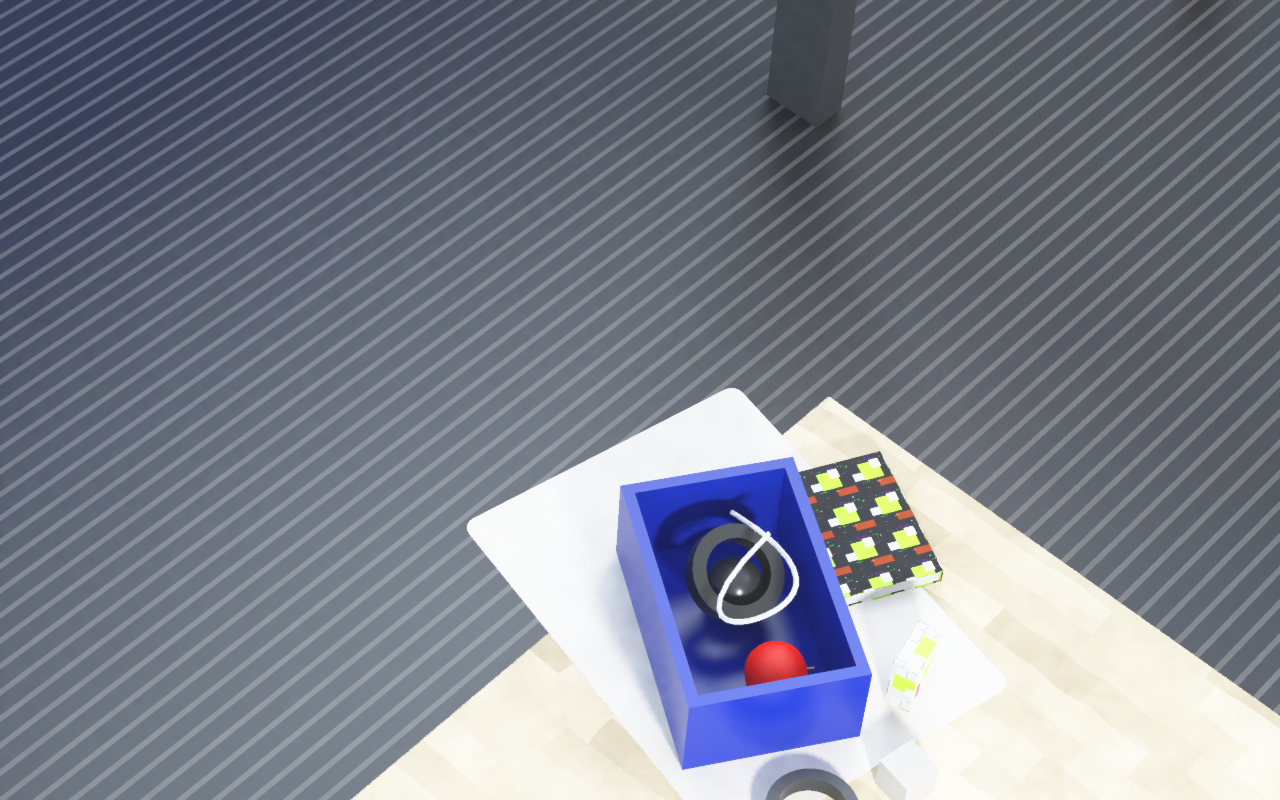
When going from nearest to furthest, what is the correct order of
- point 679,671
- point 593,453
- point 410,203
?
point 679,671
point 593,453
point 410,203

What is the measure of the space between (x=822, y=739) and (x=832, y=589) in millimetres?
163

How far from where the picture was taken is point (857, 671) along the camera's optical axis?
2.769m

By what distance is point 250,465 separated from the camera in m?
4.048

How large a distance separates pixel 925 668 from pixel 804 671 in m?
0.132

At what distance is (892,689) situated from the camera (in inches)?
112.86

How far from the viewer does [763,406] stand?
164.28 inches

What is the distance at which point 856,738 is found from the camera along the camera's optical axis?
9.375 ft

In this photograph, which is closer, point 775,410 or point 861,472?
point 861,472

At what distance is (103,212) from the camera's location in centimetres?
437.7

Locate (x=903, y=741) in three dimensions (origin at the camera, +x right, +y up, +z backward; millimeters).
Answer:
(286, -371, -2858)

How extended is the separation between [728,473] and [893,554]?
0.726ft

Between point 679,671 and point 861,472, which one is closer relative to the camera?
point 679,671

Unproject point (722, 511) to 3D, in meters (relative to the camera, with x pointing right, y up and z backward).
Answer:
(0.093, -0.126, -2.976)

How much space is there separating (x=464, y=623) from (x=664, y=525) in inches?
38.21

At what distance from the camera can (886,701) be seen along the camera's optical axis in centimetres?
288.8

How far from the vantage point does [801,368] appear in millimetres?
4228
